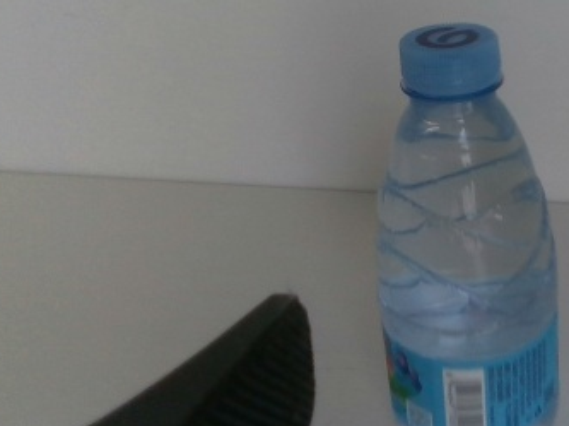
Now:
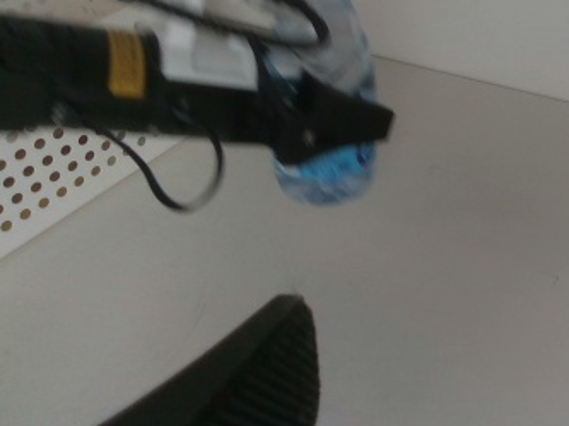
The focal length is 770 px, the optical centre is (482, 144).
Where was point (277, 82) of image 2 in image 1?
moved
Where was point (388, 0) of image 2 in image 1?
out of view
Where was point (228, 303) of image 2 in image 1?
out of view
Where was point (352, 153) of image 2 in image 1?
moved
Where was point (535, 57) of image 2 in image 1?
[38, 124]
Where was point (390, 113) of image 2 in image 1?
moved
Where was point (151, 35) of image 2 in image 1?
moved
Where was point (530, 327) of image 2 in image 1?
out of view
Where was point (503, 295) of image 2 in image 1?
out of view
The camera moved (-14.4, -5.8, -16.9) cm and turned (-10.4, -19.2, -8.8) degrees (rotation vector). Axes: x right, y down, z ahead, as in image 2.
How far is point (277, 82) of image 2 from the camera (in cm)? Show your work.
Same point in image 1: it moved, so can't triangulate
Estimated depth ~ 40.5 cm
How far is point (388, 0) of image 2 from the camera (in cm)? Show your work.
Same point in image 1: out of view, so can't triangulate
Estimated depth ~ 76.6 cm
